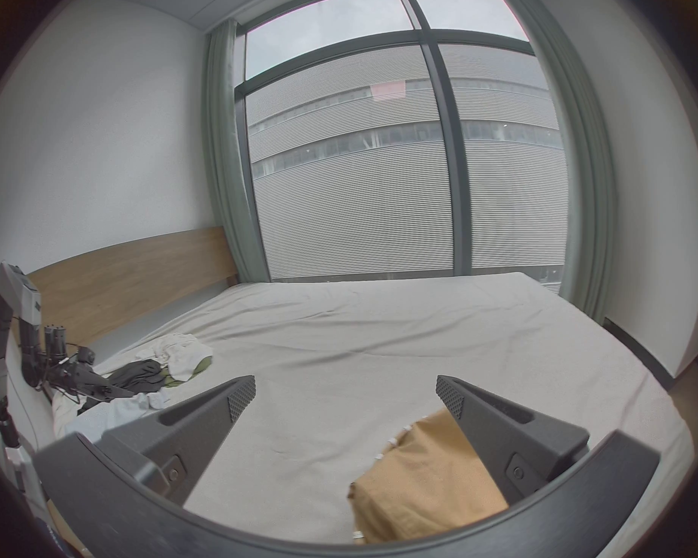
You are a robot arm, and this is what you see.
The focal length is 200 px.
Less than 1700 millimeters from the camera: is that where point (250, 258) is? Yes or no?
yes
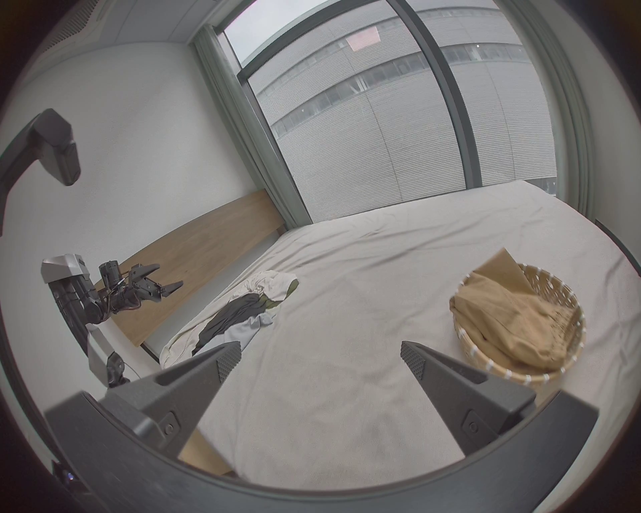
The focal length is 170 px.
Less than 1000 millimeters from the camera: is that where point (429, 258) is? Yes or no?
yes
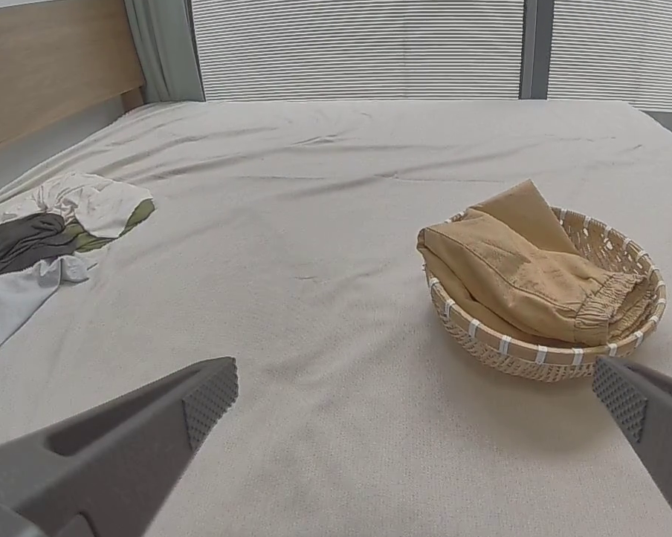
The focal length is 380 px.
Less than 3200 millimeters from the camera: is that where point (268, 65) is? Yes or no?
yes
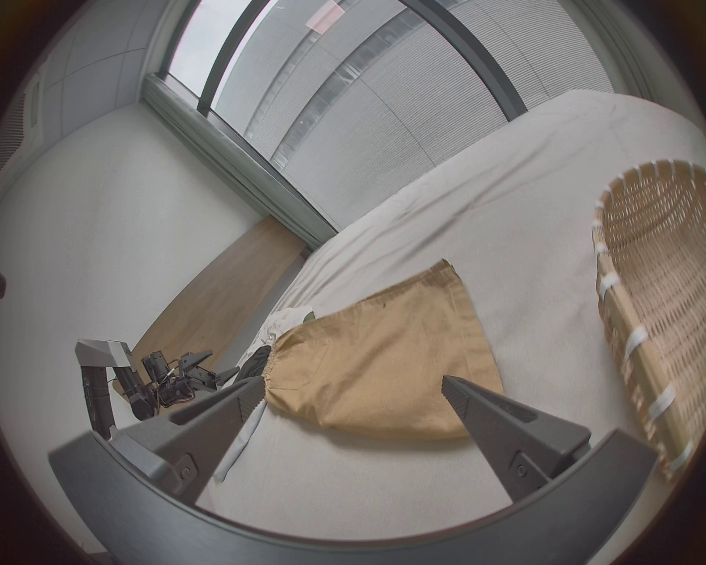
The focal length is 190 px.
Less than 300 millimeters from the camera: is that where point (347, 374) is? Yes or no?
yes
